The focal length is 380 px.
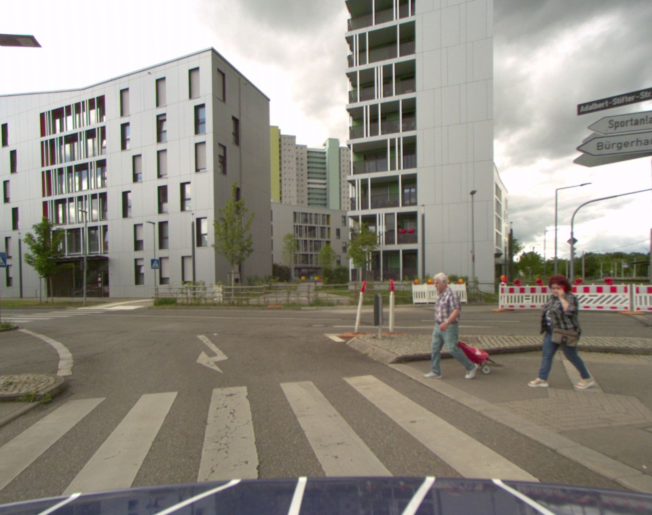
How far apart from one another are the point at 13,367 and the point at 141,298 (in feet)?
75.1

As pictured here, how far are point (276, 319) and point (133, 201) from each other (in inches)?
845

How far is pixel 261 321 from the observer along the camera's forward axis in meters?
14.9

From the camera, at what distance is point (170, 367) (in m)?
7.52

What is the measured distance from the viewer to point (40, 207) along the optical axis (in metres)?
34.5

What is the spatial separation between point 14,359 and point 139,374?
4277 mm

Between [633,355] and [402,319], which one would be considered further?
[402,319]

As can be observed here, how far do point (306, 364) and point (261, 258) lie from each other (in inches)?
1046

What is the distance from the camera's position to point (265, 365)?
297 inches

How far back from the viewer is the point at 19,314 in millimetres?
20984

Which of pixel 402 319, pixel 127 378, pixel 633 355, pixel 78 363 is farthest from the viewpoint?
pixel 402 319

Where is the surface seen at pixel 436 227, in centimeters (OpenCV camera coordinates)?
(790, -209, 2832)

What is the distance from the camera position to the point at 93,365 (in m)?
7.67

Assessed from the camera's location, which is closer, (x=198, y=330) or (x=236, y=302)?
(x=198, y=330)

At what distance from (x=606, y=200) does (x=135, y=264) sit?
3261 centimetres

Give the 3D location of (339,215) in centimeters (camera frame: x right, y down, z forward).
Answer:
(238, -848, 8049)

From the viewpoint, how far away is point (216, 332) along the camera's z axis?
486 inches

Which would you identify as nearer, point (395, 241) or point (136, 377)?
point (136, 377)

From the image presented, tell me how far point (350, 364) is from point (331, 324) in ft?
21.5

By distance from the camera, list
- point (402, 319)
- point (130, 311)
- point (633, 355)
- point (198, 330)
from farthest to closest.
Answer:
point (130, 311) > point (402, 319) > point (198, 330) > point (633, 355)

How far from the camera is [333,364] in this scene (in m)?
7.65

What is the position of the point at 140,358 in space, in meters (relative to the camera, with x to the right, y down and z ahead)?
(-4.37, 2.36, 8.39)

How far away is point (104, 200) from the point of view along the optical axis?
32838 millimetres
